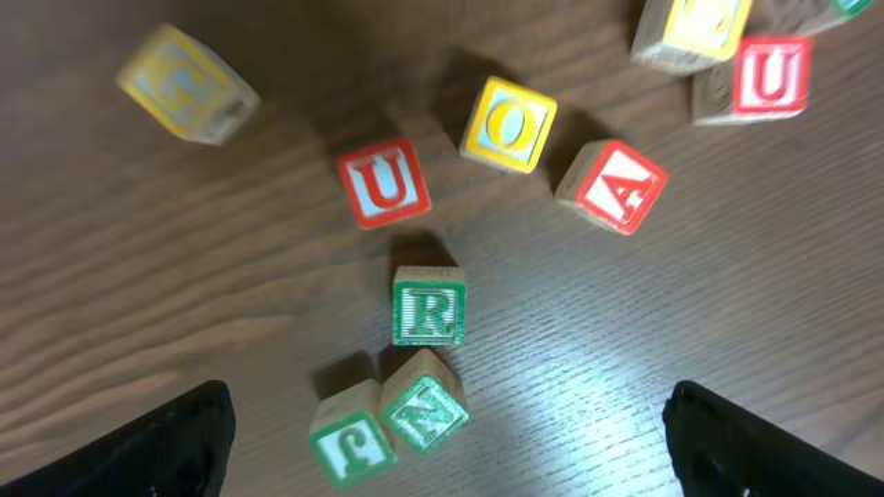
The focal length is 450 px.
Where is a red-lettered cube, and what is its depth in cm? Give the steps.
Pixel: (612, 185)
Edge pixels: (575, 161), (649, 209)
Apparent size = sqrt((649 - 575)^2 + (209 - 161)^2) = 88 px
Actual size ≈ 3.7 cm
Distance from the camera = focal length * actual size / apparent size = 450 * 3.7 / 88 = 18.9 cm
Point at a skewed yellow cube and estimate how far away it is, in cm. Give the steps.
Pixel: (514, 112)
Edge pixels: (495, 166), (523, 87)
Apparent size = sqrt((523 - 495)^2 + (166 - 87)^2) = 84 px
Actual size ≈ 3.2 cm
Distance from the camera = focal length * actual size / apparent size = 450 * 3.2 / 84 = 17.1 cm
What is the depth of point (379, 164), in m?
0.176
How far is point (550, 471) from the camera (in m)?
0.235
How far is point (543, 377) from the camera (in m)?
0.227
